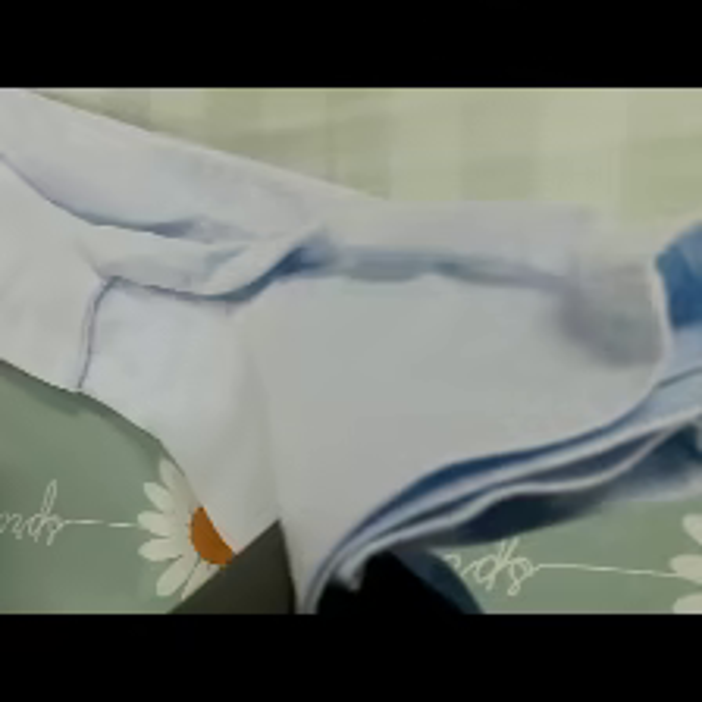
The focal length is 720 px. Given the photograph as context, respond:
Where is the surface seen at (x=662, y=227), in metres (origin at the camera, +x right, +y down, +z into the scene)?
(0.173, -0.079, 0.349)

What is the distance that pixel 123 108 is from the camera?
472 mm

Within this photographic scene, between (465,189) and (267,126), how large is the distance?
12.8 cm

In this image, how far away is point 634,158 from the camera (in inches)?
13.87

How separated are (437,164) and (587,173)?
0.253 feet

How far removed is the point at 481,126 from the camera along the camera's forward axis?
0.380m

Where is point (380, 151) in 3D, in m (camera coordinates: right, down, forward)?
(0.043, -0.134, 0.403)

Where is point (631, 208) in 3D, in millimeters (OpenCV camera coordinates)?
(160, -89, 354)

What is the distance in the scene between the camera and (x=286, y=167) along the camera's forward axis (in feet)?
1.393

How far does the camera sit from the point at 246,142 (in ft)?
1.433

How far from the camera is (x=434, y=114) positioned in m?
0.390

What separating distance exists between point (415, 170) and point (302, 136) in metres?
0.073

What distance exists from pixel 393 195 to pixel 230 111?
12.1 centimetres

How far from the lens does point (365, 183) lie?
0.406 metres

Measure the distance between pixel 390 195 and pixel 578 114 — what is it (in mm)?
102

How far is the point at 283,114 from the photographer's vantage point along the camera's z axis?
42.5 centimetres

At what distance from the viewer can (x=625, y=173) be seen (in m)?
0.354

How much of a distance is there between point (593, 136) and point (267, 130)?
18.3 cm
